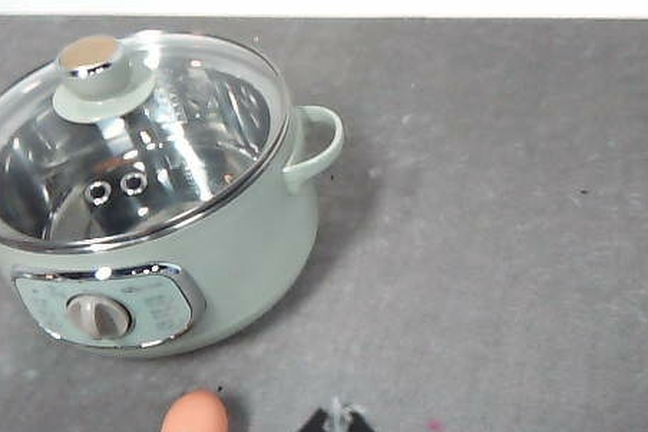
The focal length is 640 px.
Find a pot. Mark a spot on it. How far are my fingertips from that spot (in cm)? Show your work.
Where the fingertips would meet: at (342, 422), depth ~ 13.4 cm
Pot: at (182, 266), depth ~ 40.6 cm
Ahead = object depth - fingertip depth = 40.6 - 13.4 = 27.2 cm
Right of the fingertips ~ -10.0 cm
Down from the fingertips ~ -4.6 cm
Straight-line distance = sqrt(ahead**2 + right**2 + down**2) = sqrt(27.2**2 + (-10.0)**2 + (-4.6)**2) = 29.3 cm
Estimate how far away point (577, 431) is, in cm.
41.8
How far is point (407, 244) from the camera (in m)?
0.536
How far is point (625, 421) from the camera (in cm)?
41.8
